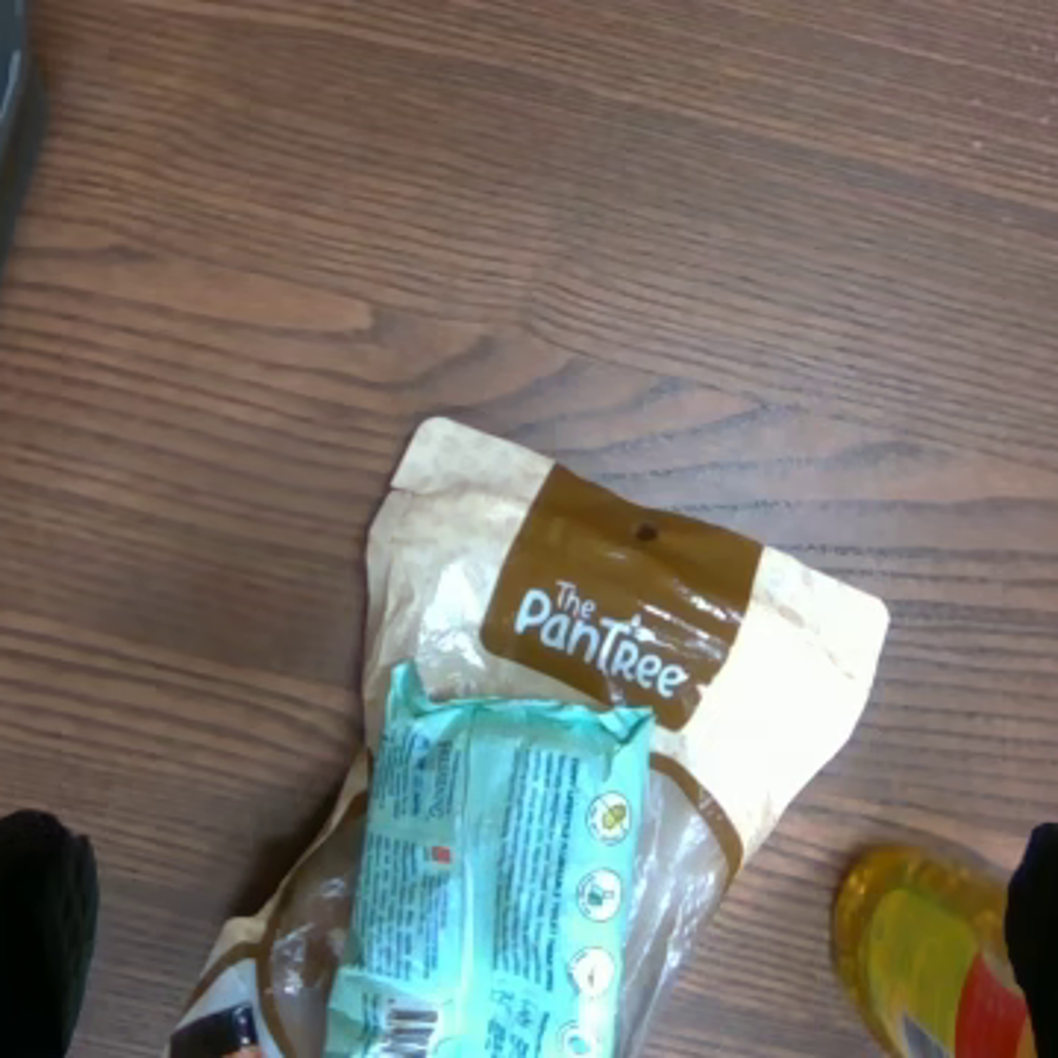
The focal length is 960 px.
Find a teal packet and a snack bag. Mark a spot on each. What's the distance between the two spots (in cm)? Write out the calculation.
Teal packet: at (495, 891), depth ≈ 24.2 cm
Snack bag: at (553, 592), depth ≈ 27.1 cm
Difference in the image plane ≈ 7.6 cm
Depth difference = 27.1 - 24.2 = 2.9 cm
Straight-line distance = √(difference in the image plane² + depth difference²) = √(7.6² + 2.9²) = 8.1 cm
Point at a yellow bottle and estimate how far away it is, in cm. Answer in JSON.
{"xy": [921, 953], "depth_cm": 25.3}
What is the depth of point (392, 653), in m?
0.274
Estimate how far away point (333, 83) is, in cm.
31.4
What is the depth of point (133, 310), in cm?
30.4
